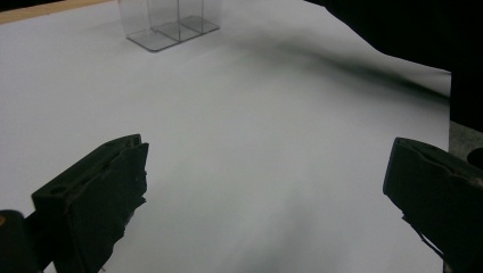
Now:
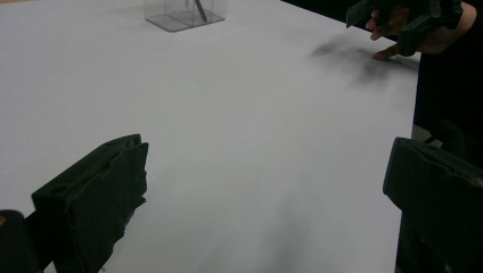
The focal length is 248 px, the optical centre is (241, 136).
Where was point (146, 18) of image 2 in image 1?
[127, 36]
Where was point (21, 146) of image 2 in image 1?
out of view
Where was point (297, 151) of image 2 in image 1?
[299, 223]
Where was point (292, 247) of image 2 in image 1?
out of view
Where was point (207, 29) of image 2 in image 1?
[198, 43]
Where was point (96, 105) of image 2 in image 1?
[49, 170]
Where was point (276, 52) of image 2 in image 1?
[277, 68]
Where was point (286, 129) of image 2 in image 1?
[285, 186]
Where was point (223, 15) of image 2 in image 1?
[218, 22]
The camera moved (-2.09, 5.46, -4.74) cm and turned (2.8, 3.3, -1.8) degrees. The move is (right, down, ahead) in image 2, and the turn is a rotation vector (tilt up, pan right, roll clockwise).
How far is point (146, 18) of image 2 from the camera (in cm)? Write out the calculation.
Match in image 1: (127, 36)
Lens distortion: small
With the camera's turn undone = (127, 36) rotated by (-2.8, -3.3, 1.8) degrees = (115, 43)
Shift in x = 115 - 146 = -31 px
Pixels from centre = 115 - 241 = -126 px
Depth = (focal length × move right - pixels from centre × move ahead) / shift = (248 × (-2.09) - (-126) × (-4.74)) / (-31) = (-518.32 - 597.24) / (-31) = -1115.56 / (-31) = 36.0 cm
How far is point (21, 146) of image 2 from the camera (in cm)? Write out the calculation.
Match in image 1: out of view, so can't triangulate
Depth ≈ 16.6 cm
